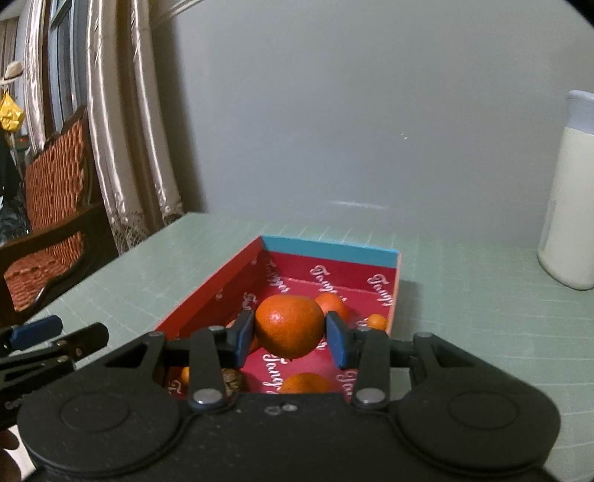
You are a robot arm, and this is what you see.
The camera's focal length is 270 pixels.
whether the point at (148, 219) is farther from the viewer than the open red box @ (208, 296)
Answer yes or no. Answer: Yes.
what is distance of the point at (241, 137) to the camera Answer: About 0.537m from the camera.
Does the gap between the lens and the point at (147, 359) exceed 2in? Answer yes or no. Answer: Yes.
